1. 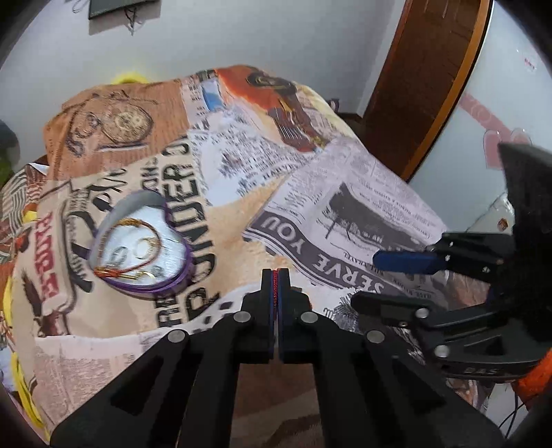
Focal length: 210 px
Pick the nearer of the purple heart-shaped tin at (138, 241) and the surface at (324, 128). The purple heart-shaped tin at (138, 241)
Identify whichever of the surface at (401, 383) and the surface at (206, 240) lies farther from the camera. The surface at (206, 240)
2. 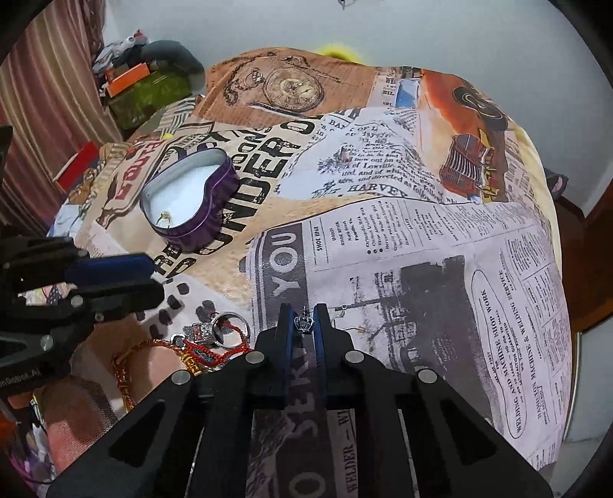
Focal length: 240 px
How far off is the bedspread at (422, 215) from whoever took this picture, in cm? Approximately 16 cm
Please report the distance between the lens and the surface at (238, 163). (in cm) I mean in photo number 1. Approximately 26 cm
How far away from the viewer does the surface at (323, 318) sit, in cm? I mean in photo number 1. Approximately 8 cm
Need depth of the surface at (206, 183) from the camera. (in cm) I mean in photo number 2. Approximately 18 cm
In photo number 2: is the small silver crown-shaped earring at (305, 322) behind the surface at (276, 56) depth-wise No
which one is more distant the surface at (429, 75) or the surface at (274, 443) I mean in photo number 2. The surface at (429, 75)
